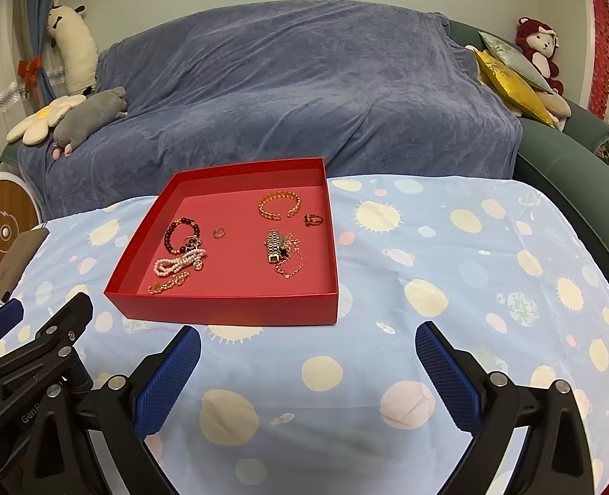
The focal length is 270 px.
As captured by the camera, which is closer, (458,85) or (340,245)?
(340,245)

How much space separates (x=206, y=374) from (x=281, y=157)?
70.8cm

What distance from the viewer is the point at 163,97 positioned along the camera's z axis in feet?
3.233

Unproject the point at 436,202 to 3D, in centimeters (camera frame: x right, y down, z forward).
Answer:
(20.5, -6.9, 37.1)

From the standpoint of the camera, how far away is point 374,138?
0.779 meters

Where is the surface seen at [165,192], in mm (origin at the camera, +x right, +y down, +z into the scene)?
(-208, -82, 354)

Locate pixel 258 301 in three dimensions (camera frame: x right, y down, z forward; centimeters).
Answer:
(-3.8, 4.4, 21.2)

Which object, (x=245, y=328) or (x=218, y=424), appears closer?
(x=218, y=424)

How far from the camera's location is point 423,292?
0.832 feet

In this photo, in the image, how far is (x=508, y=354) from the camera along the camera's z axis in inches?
7.60

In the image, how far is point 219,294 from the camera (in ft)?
0.898

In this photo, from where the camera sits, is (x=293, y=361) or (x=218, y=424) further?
(x=293, y=361)

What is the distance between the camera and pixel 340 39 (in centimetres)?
94.3

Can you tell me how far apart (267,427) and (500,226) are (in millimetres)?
405

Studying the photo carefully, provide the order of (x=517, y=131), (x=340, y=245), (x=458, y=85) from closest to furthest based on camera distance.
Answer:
(x=340, y=245) < (x=517, y=131) < (x=458, y=85)

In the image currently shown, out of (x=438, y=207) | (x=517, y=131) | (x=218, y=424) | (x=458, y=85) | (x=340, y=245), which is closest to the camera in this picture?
(x=218, y=424)

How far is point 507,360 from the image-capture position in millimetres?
189

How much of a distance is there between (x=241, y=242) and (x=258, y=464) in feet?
0.824

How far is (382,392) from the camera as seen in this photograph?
19.2cm

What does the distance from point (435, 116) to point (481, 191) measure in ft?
1.730

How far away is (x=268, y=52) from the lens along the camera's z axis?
93.0 cm

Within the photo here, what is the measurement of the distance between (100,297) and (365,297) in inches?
13.00

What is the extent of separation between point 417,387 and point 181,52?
1.507 m
